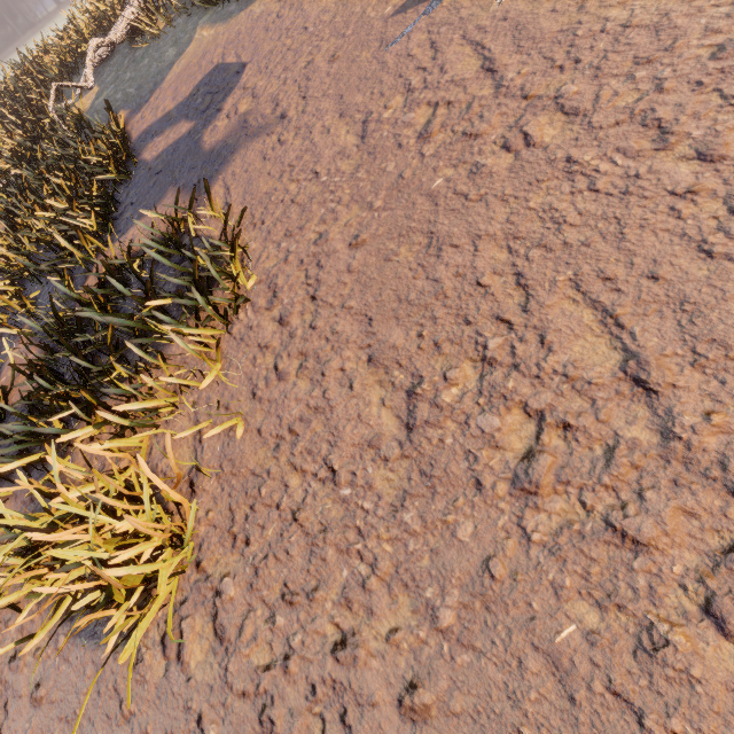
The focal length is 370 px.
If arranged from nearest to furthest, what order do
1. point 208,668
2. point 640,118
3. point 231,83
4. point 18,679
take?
point 208,668 → point 640,118 → point 18,679 → point 231,83

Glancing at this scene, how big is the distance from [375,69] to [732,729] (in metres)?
9.08

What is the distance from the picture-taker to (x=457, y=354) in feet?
12.8

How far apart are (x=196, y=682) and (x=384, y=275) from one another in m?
4.93

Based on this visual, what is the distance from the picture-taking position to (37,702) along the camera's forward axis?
4574mm

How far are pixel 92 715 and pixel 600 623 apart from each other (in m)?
5.49

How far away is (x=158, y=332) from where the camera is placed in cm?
629

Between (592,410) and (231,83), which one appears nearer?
(592,410)

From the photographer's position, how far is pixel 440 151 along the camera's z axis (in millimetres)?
5191

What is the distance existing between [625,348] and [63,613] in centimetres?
728

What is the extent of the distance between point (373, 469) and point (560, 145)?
4369 millimetres

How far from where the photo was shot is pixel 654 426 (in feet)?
9.73

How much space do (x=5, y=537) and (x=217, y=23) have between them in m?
14.1

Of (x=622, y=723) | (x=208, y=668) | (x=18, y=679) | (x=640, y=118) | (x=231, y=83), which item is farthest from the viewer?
(x=231, y=83)

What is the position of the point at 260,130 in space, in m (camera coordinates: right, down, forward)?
(-2.22, -4.96, 7.68)

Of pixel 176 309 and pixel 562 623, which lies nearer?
pixel 562 623

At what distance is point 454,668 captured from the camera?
2.89m

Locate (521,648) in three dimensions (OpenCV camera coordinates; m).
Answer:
(1.16, 2.13, 2.77)

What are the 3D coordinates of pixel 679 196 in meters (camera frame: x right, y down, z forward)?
(3.04, -1.66, 3.57)

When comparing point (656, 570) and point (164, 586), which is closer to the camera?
point (656, 570)

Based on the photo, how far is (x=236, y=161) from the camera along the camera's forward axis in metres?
7.63

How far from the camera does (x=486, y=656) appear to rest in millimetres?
2838

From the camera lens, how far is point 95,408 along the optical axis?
5629 mm
